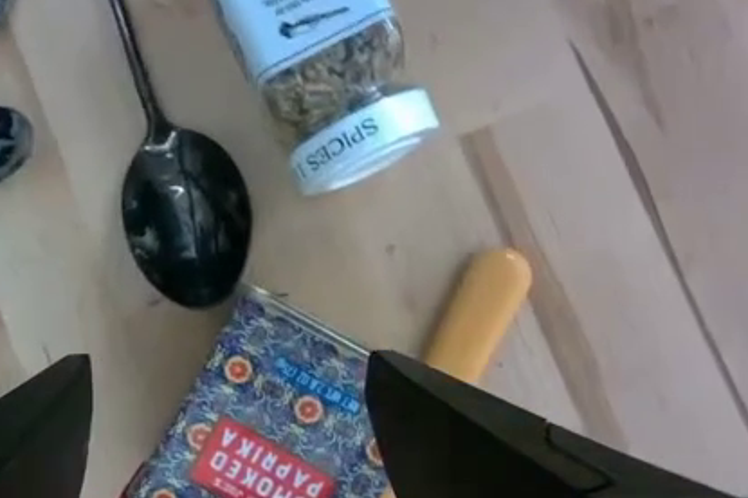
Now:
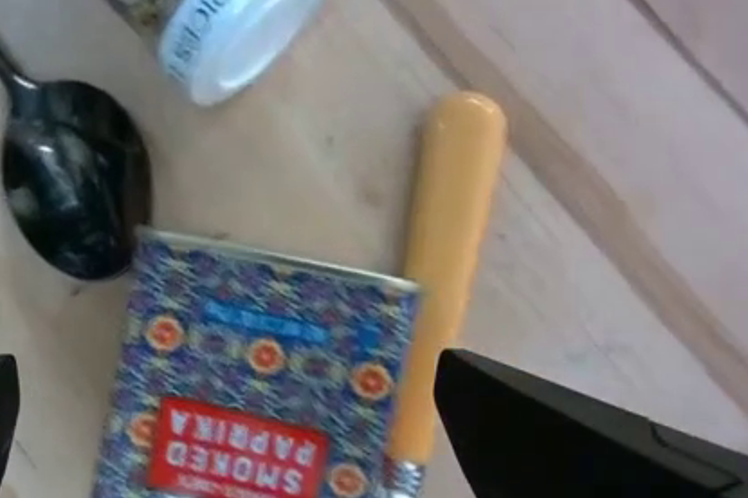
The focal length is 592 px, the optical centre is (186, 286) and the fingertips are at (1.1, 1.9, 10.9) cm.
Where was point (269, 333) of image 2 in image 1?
[317, 394]
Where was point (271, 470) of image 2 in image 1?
[285, 493]
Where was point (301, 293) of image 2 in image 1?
[351, 373]
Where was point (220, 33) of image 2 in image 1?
[347, 160]
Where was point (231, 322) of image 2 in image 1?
[291, 377]
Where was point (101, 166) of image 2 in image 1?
[220, 235]
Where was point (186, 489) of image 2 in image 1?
[217, 489]
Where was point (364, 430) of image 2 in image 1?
[365, 485]
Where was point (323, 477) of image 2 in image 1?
out of view
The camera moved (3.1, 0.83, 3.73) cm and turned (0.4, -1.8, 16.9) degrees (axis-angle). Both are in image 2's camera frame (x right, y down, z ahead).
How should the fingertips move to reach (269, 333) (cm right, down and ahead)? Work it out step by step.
Same point in image 1: (317, 394)
Lens distortion: small
Corrected for the turn = (317, 394) rotated by (-0.4, 1.8, -16.9) degrees = (363, 353)
Disparity in x = 363 - 269 = 94 px
Pixels from centre = 363 - 186 = 177 px
Depth = (focal length · move right - pixels from centre · move ahead) / disparity = (592 · 3.1 - 177 · 3.73) / 94 = (1835.2 - 660.21) / 94 = 1174.99 / 94 = 12.5 cm
Right of the camera = (x - centre x) · depth / focal length = (269 - 186) · 12.5 / 592 = 1.8 cm
Down from the camera = (y - centre y) · depth / focal length = (333 - 286) · 12.5 / 592 = 1.0 cm
Offset = (right, down, depth) - fingertips = (1.8, 1.0, 12.5) - (1.1, 1.9, 10.9) = (0.7, -0.9, 1.6) cm
Is that point where the fingertips would close? no
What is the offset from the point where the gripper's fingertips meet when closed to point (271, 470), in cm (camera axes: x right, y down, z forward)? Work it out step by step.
Same point in image 1: (285, 493)
Lens distortion: small
Corrected for the turn = (285, 493) rotated by (-0.4, 1.8, -16.9) degrees = (361, 458)
Disparity in x = 361 - 271 = 90 px
Pixels from centre = 361 - 186 = 175 px
Depth = (focal length · move right - pixels from centre · move ahead) / disparity = (592 · 3.1 - 175 · 3.73) / 90 = (1835.2 - 652.75) / 90 = 1182.45 / 90 = 13.1 cm
Right of the camera = (x - centre x) · depth / focal length = (271 - 186) · 13.1 / 592 = 1.9 cm
Down from the camera = (y - centre y) · depth / focal length = (470 - 286) · 13.1 / 592 = 4.1 cm
Offset = (right, down, depth) - fingertips = (1.9, 4.1, 13.1) - (1.1, 1.9, 10.9) = (0.8, 2.2, 2.2) cm
Is that point where the fingertips would close? no
